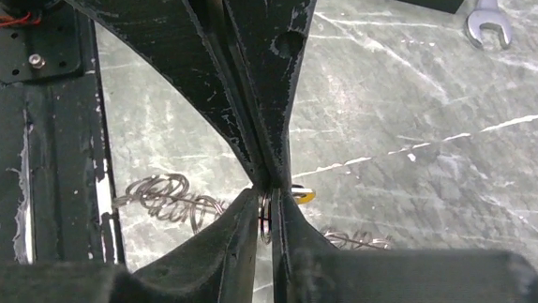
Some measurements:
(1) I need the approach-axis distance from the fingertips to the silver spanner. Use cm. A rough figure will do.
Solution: Around 29 centimeters
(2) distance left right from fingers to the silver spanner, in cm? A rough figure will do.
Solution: 22 centimeters to the right
